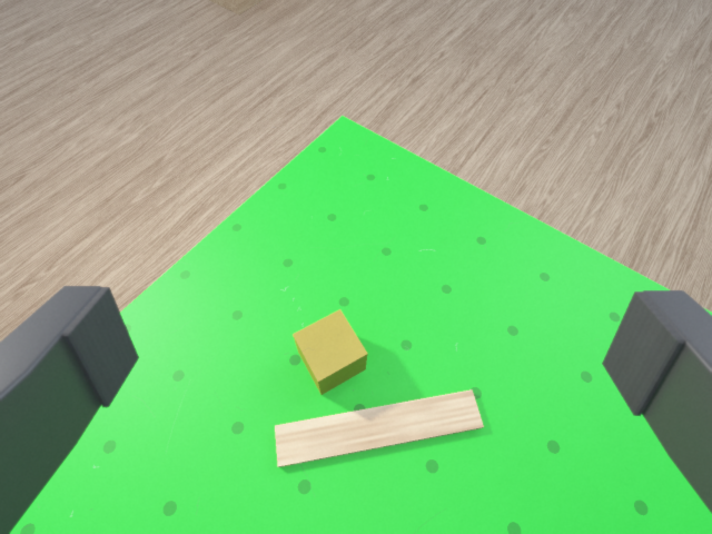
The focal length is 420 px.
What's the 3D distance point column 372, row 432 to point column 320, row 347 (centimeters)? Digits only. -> 6
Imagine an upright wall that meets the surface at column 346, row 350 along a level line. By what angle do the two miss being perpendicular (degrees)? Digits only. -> 0
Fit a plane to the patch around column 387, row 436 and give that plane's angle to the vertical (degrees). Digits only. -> 90
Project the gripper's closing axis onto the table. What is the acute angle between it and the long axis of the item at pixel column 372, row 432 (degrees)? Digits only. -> 11
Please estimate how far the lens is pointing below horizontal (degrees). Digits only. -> 60
